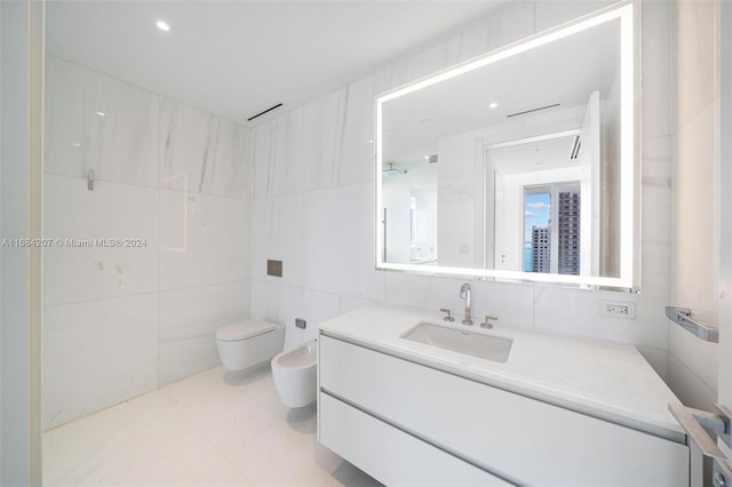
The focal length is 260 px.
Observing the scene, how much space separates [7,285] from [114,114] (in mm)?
2319

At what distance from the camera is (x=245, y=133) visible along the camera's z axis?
2.70 meters

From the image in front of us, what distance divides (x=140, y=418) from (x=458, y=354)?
85.7 inches

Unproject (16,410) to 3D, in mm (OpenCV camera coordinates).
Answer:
(-439, 210, 329)

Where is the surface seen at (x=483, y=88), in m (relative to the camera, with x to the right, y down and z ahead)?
(0.66, -0.87, 1.47)

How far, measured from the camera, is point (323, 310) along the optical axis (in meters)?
2.14

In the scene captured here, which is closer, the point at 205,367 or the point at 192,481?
the point at 192,481

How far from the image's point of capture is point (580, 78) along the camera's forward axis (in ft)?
4.07

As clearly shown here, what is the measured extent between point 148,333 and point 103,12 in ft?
6.76

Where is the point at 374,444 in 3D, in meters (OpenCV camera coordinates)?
(0.04, 0.92, 1.20)

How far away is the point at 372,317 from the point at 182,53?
204 cm

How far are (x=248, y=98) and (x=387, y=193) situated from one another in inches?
57.1

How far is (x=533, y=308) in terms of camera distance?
4.28ft

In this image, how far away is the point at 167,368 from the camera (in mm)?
2168

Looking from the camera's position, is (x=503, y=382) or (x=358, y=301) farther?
(x=358, y=301)

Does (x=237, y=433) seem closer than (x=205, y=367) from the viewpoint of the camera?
Yes

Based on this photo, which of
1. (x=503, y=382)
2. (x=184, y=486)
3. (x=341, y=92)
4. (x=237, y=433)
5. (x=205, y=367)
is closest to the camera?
(x=503, y=382)

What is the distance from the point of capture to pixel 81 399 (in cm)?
178

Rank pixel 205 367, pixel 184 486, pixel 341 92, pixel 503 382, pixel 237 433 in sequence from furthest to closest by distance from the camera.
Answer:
pixel 205 367 > pixel 341 92 > pixel 237 433 > pixel 184 486 > pixel 503 382

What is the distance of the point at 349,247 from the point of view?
1.97 m

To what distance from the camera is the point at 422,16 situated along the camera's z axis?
54.5 inches

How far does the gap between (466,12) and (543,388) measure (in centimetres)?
173

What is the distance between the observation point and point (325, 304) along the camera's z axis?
212 cm
